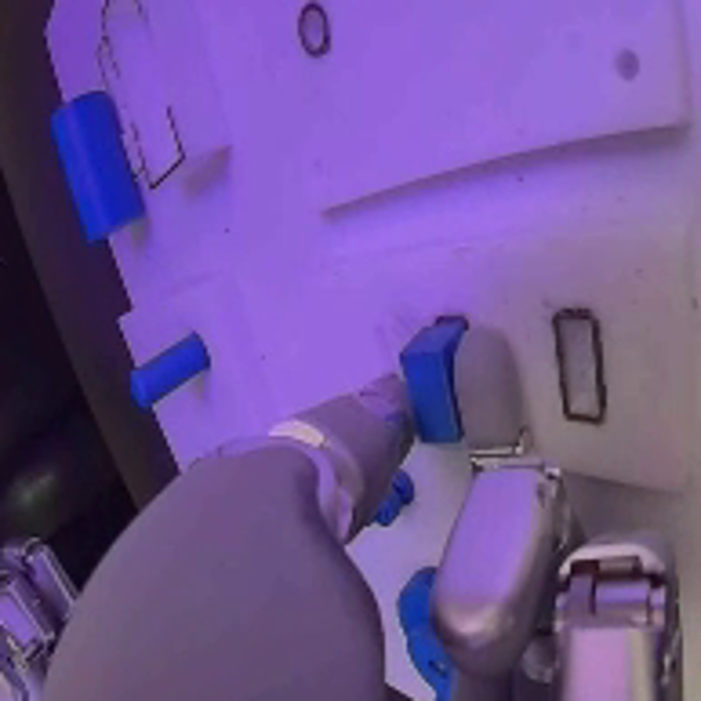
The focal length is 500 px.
Query: In terms of depth, which comes first from the camera: the spot at pixel (27, 484) or the spot at pixel (521, 390)?
Result: the spot at pixel (521, 390)
Query: Quick one: depth of the spot at pixel (118, 386)?
Result: 458 mm
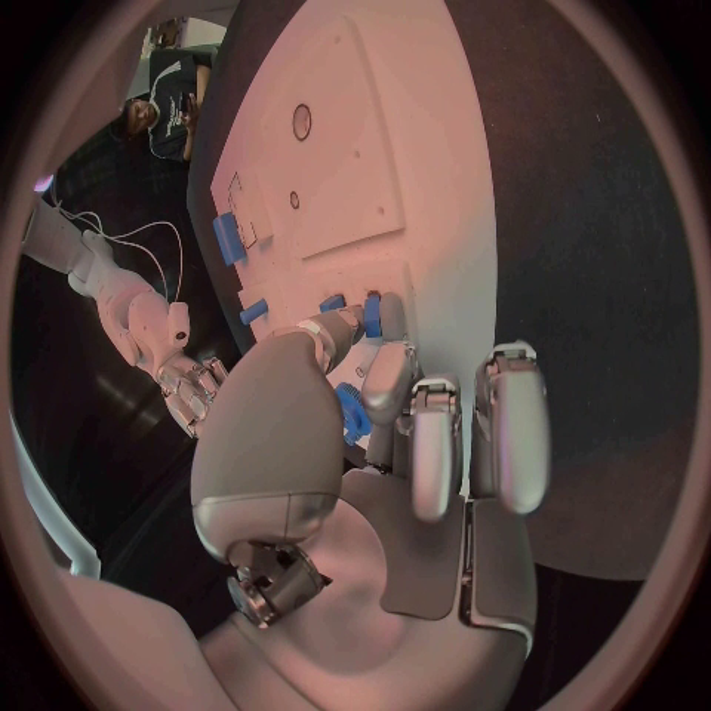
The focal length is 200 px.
Query: In terms of depth, which comes first from the camera: the spot at pixel (458, 353) or the spot at pixel (233, 243)?
Result: the spot at pixel (458, 353)
Query: Quick one: depth of the spot at pixel (470, 369)?
Result: 123 mm
